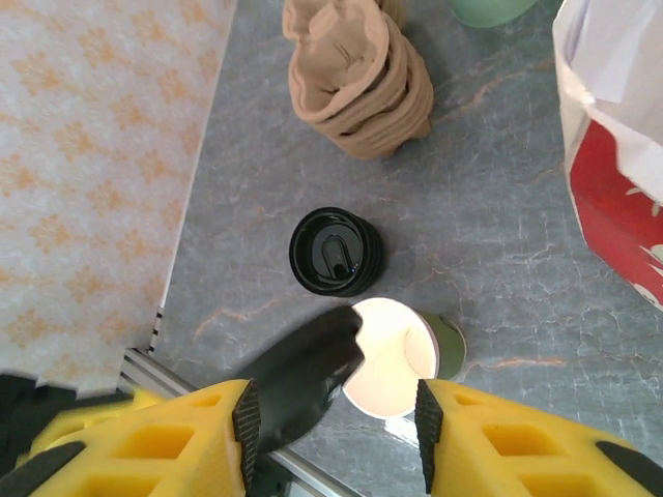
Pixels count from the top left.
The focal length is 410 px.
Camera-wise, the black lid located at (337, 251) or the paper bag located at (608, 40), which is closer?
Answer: the paper bag
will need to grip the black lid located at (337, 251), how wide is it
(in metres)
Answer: 0.096 metres
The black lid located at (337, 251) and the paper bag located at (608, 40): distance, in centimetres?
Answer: 31.5 centimetres
